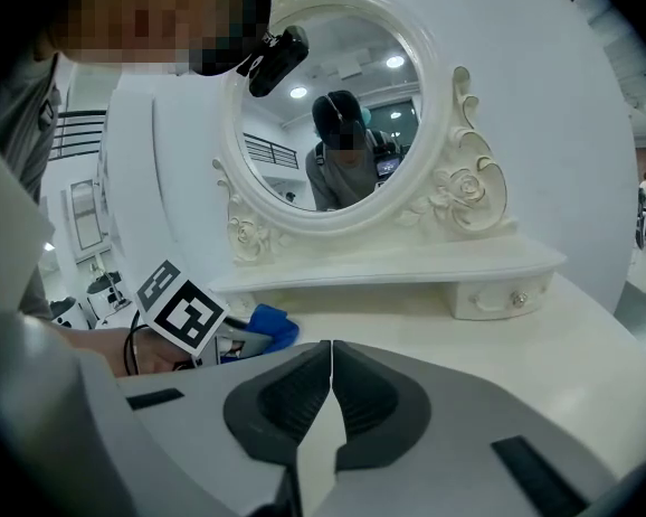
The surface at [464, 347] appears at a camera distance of 16.3 centimeters.
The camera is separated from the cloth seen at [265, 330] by 25.6 centimeters.
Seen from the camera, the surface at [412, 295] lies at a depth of 30.6 centimeters.
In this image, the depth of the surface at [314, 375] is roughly 8.4 centimeters.
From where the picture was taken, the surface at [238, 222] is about 44.9 centimeters away.
